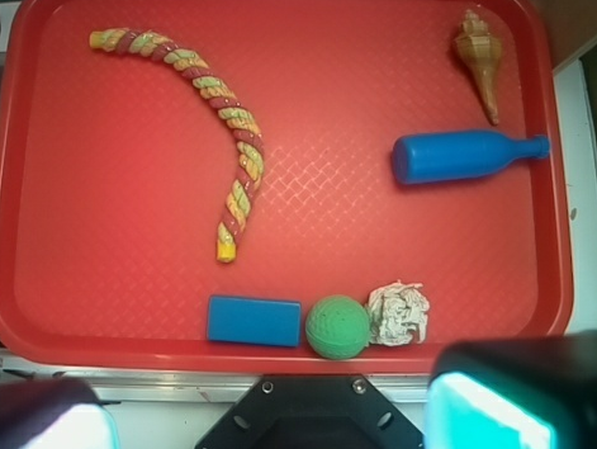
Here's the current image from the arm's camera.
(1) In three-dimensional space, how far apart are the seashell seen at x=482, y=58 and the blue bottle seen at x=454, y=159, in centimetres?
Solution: ~8.4 centimetres
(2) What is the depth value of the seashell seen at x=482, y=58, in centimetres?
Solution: ~31.0 centimetres
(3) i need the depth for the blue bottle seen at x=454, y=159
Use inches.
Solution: ~11.5 inches
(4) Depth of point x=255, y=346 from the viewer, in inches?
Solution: ~10.8 inches
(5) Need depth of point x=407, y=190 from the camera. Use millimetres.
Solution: ~311 millimetres
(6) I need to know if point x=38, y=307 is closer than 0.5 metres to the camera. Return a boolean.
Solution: True
